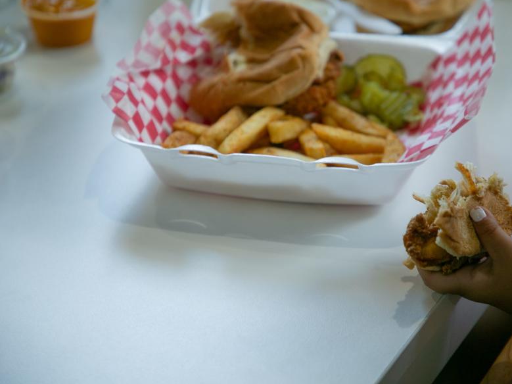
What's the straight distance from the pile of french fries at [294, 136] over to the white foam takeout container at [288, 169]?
The estimated distance from the white foam takeout container at [288, 169] to the pile of french fries at [294, 136] is 6.3 centimetres.
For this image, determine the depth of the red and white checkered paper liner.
Along the camera's viewing axis, the red and white checkered paper liner is 71.4 centimetres out.
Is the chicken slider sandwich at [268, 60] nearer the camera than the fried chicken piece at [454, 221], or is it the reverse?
The chicken slider sandwich at [268, 60] and the fried chicken piece at [454, 221] differ in depth, and the closer of them is the fried chicken piece.
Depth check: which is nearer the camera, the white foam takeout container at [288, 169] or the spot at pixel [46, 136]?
Comparing how far the white foam takeout container at [288, 169] and the spot at pixel [46, 136] are from the camera, the nearer is the white foam takeout container at [288, 169].
